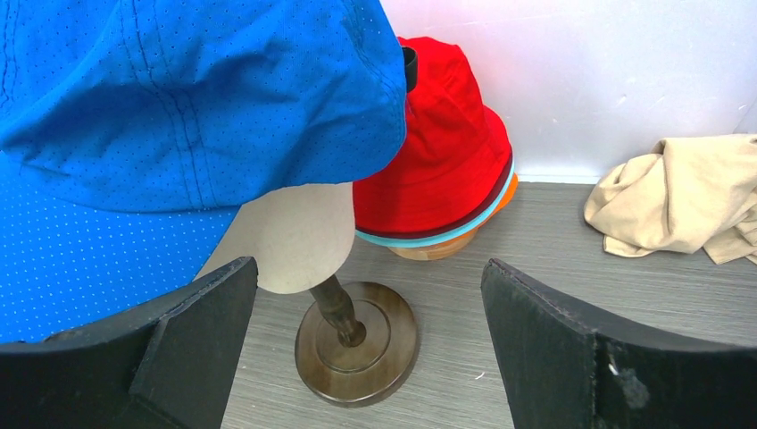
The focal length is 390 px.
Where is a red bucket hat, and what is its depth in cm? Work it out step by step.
Location: (443, 173)
Edge pixels: (413, 231), (467, 63)
Size in the image = √((467 - 413)² + (231 - 63)²) = 176 px
Actual size ≈ 18.4 cm
Distance from the camera = focal length · actual size / size in the image = 390 · 18.4 / 176 = 40.8 cm
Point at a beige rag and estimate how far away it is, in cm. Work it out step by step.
Location: (671, 203)
Edge pixels: (670, 138), (670, 250)
Size in the image = 250 - 138 = 112 px
Actual size ≈ 13.4 cm
Distance from the camera = focal length · actual size / size in the image = 390 · 13.4 / 112 = 46.7 cm
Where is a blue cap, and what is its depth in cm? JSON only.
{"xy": [187, 105], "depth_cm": 14.7}
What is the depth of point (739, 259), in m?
0.441
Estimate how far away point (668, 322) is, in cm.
41.7
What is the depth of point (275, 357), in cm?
49.3
